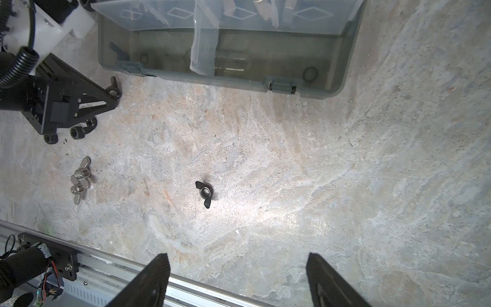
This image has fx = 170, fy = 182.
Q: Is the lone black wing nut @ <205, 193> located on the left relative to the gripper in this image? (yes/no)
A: yes
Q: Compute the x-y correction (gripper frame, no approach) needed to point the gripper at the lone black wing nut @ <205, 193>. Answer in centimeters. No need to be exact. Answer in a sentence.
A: The alignment correction needed for the lone black wing nut @ <205, 193> in the end effector's frame is 5 centimeters left and 7 centimeters down.
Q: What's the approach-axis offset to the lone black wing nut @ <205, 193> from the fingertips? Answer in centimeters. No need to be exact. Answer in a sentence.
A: The axial distance from the jaws to the lone black wing nut @ <205, 193> is 16 centimeters.
